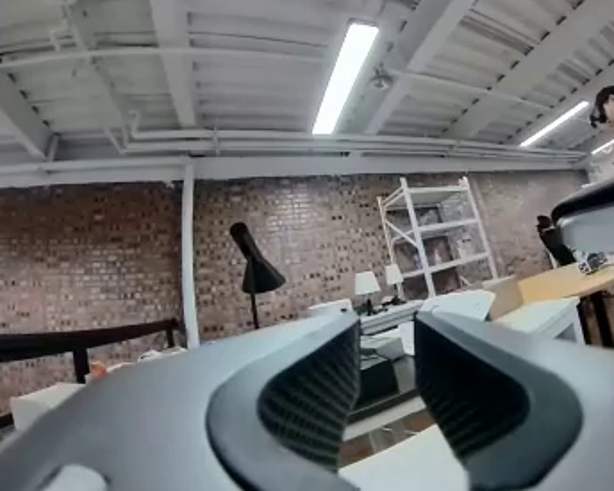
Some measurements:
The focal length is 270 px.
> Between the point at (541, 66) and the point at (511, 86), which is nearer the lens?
point at (541, 66)
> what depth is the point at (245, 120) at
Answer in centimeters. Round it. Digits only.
292
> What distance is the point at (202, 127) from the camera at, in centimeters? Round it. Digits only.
275
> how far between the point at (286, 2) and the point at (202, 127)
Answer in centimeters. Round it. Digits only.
162
